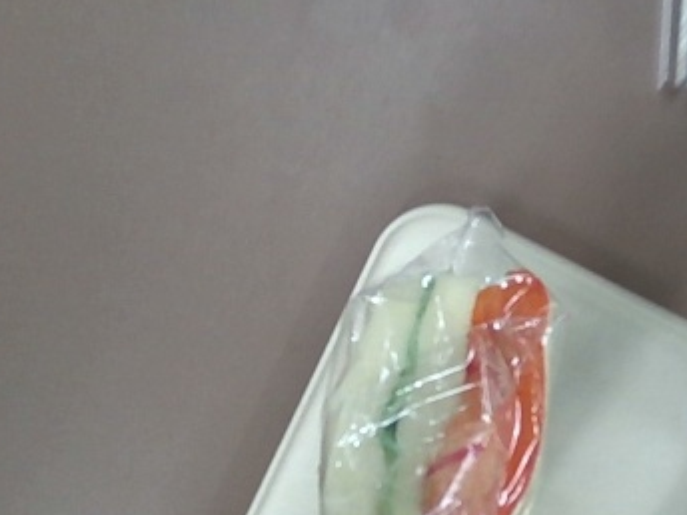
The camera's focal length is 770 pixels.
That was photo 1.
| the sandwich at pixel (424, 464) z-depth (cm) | 14.8 |
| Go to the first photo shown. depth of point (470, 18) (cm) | 36.5 |
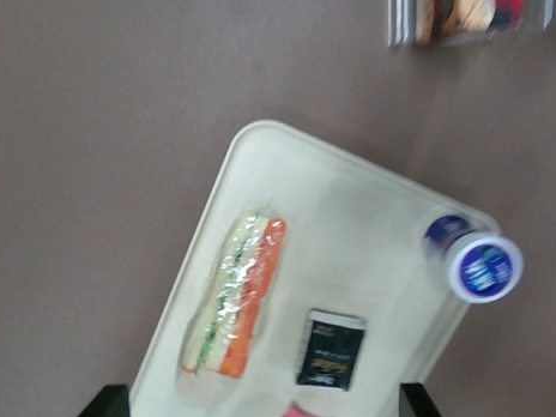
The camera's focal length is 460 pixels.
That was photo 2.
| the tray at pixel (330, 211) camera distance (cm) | 42.1 |
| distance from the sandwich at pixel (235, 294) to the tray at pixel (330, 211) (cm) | 11.6 |
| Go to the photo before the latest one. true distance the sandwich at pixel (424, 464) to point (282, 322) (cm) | 25.9 |
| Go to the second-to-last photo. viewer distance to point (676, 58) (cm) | 35.3 |
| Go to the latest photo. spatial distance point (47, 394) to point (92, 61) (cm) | 33.5 |
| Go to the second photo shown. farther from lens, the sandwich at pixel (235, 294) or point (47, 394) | point (47, 394) |
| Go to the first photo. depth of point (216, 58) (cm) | 38.5 |
